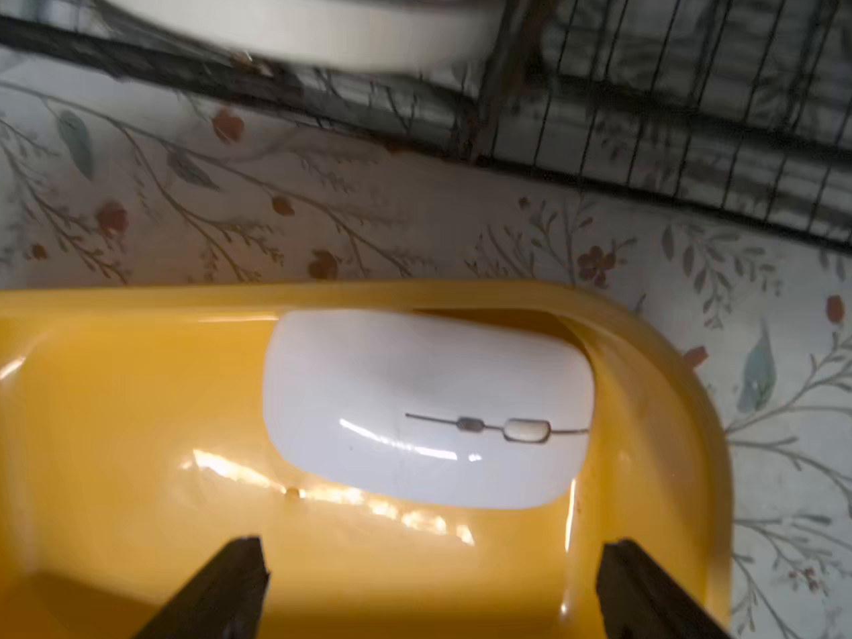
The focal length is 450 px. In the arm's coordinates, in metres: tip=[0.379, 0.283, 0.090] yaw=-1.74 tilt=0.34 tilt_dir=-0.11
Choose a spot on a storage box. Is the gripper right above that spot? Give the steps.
Storage box: pixel (19, 432)
Where the gripper would land: (445, 450)
Gap right in the picture ≈ -0.160 m
Gap up in the picture ≈ -0.006 m, after correcting for the viewing angle (in raw pixels, the point is above the landing spot)
Picture right, in the arm's axes = (cos(yaw), sin(yaw)) = (cos(-1.74), sin(-1.74)) = (-0.168, -0.986)
Picture up, in the arm's axes = (-sin(yaw), cos(yaw)) = (0.986, -0.168)
Move = gap right · picture right + gap up · picture up = -0.160 · (-0.168, -0.986) + (-0.006) · (0.986, -0.168) = (0.021, 0.159) m
Goal = tip + move = (0.379, 0.283) + (0.021, 0.159) = (0.400, 0.442) m
Length of the move = √(0.021² + 0.159²) = 0.160 m
Lined up (within 0.02 m)? 0.160 ≥ 0.02, so no
